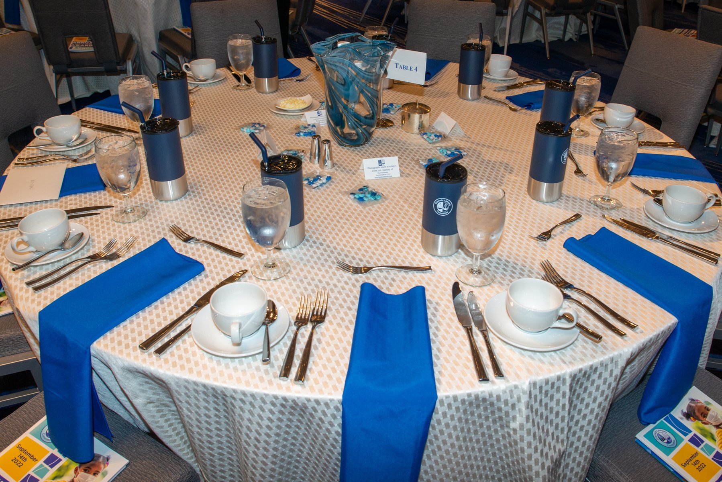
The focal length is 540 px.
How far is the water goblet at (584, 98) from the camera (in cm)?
160.4
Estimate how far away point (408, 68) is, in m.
1.842
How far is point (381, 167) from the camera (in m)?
1.469
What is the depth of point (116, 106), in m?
1.838
